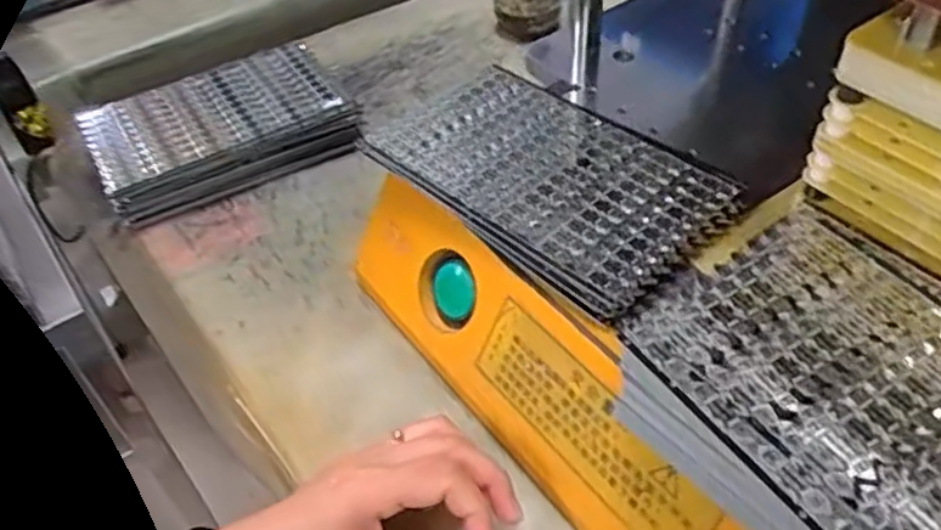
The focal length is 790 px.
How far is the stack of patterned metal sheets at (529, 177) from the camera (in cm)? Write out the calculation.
Edges: (362, 137), (743, 205)
Real size ≈ 22.7 cm
Size in pixels = sqrt((743 - 362)^2 + (205 - 137)^2) = 387 px
Distance from the camera = focal length * real size / size in pixels = 790 * 22.7 / 387 = 46.3 cm
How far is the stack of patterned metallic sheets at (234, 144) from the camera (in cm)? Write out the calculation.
Edges: (100, 187), (357, 104)
Real size ≈ 21.6 cm
Size in pixels = sqrt((357 - 100)^2 + (187 - 104)^2) = 270 px
Distance from the camera = focal length * real size / size in pixels = 790 * 21.6 / 270 = 63.2 cm
